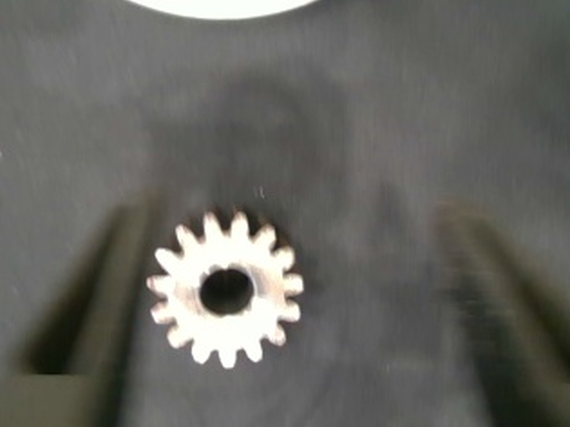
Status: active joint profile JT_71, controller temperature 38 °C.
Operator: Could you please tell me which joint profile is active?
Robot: The active joint profile is JT_71.
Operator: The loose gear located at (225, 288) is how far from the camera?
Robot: The depth is 7.0 inches.
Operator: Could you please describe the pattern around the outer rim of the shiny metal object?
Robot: Its rim has a ring of evenly spaced, rounded projections.
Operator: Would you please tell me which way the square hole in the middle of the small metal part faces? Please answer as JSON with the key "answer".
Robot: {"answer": "The hole in the middle is round rather than square, and it faces up toward the camera."}
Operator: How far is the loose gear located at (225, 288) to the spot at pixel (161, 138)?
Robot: Around 1.9 inches.
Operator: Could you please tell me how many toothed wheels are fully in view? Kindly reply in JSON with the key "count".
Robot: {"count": 1}
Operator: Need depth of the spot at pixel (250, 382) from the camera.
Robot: About 7.4 inches from the camera.
